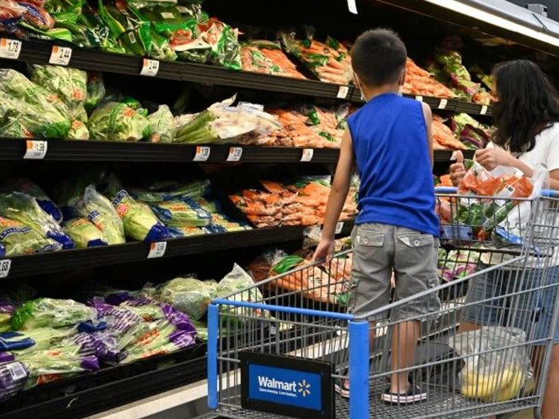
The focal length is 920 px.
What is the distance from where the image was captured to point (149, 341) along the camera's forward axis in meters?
3.40

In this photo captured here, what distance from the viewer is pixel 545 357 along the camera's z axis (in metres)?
2.64

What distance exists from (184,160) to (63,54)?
725 mm

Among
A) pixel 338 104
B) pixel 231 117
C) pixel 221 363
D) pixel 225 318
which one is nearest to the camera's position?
pixel 221 363

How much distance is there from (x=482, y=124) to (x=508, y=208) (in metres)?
4.20

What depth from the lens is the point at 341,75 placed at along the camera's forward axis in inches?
194

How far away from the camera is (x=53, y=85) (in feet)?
10.6

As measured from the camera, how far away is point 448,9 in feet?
17.0

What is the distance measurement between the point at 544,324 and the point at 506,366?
0.25 m

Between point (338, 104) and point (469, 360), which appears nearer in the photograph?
point (469, 360)

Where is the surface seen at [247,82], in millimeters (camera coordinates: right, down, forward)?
(-138, -554, 3996)

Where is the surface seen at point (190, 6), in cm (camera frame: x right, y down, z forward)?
(-40, -90, 407)

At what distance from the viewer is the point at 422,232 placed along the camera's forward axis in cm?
256

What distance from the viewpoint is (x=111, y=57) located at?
329cm

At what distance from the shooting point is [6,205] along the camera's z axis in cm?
320

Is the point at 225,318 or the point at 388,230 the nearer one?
the point at 388,230

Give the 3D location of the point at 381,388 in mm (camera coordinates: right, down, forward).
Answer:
(265, 465, 2379)

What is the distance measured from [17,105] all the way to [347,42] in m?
2.94

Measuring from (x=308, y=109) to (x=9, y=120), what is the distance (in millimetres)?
2215

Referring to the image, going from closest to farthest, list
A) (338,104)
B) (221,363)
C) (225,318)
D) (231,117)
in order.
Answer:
(221,363) → (225,318) → (231,117) → (338,104)

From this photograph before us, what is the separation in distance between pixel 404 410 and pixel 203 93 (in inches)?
106

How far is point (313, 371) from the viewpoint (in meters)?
2.08

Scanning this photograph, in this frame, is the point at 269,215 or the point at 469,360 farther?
the point at 269,215
